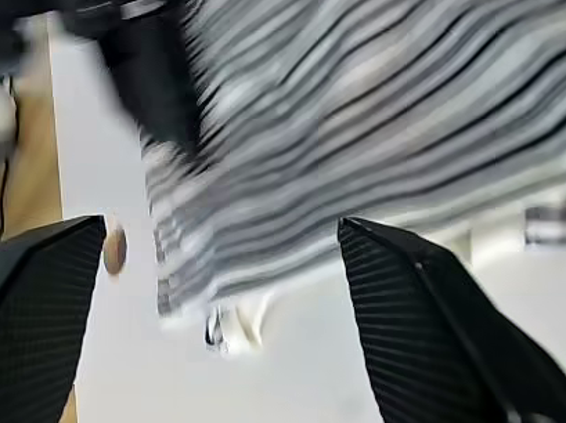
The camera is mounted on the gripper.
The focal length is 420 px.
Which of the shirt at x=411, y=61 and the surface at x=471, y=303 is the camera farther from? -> shirt at x=411, y=61
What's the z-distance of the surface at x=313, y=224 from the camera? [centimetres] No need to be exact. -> 21
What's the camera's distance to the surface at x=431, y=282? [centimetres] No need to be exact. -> 7
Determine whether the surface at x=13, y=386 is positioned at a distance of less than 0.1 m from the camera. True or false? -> True.
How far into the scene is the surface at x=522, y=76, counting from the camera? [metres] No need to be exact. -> 0.15
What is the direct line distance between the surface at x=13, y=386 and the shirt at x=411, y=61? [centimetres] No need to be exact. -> 18
